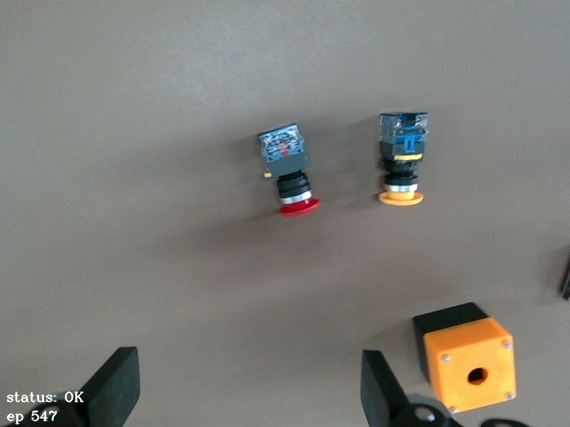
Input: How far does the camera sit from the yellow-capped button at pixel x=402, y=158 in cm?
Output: Its depth is about 32.6 cm.
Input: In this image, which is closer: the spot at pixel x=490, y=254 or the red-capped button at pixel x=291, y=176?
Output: Pretty sure it's the red-capped button at pixel x=291, y=176.
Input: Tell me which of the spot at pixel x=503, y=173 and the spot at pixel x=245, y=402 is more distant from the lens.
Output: The spot at pixel x=245, y=402 is farther.
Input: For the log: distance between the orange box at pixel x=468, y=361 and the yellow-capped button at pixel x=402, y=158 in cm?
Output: The distance is about 20.7 cm.
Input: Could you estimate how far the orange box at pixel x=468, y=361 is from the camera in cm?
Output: Depth: 36.2 cm.
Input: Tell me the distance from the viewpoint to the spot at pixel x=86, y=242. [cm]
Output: It's 36.2 cm away.
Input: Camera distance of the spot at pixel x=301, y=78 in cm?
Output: 33.2 cm from the camera.
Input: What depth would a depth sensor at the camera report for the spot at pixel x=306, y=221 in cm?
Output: The depth is 37.2 cm.
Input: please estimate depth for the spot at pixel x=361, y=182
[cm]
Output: I'd estimate 36.5 cm.
